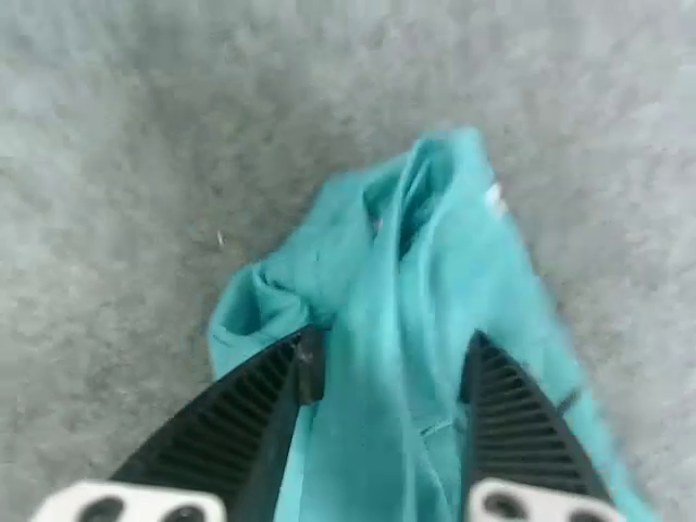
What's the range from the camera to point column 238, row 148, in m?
Looks like 0.161 m.
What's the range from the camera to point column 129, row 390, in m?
Looks like 0.163 m.
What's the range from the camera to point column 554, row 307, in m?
Looks like 0.183 m.
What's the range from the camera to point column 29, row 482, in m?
Looks like 0.161 m.
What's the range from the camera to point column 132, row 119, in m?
Looks like 0.155 m.
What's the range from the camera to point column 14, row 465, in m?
Looks like 0.160 m.
